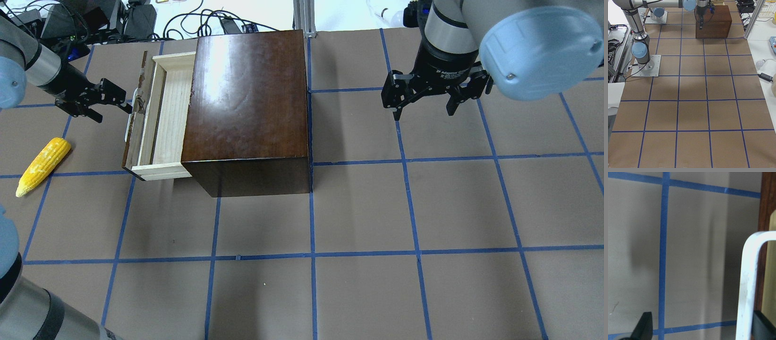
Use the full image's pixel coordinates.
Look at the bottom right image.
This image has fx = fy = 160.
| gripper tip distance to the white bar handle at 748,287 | 0.056m |
